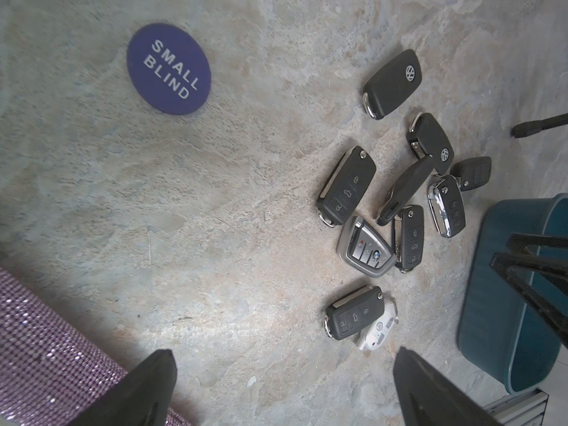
1. Please give the horizontal and the vertical move that line up the jaws with the black key at (395,82).
(A) left 10 cm, then up 10 cm
(B) right 10 cm, then down 10 cm
(C) right 10 cm, then up 10 cm
(D) left 10 cm, then down 10 cm
(C)
2. Along the approach vector, what's the offset from the TCP to the white fob?
(A) 11 cm
(B) 101 cm
(C) 23 cm
(D) 48 cm
(A)
3. What is the projected distance from the fingertips to the black key at (395,82) along the approach direction?
(A) 17 cm
(B) 31 cm
(C) 10 cm
(A)
4. Is the white fob to the gripper's left or to its right?
(A) left
(B) right
(B)
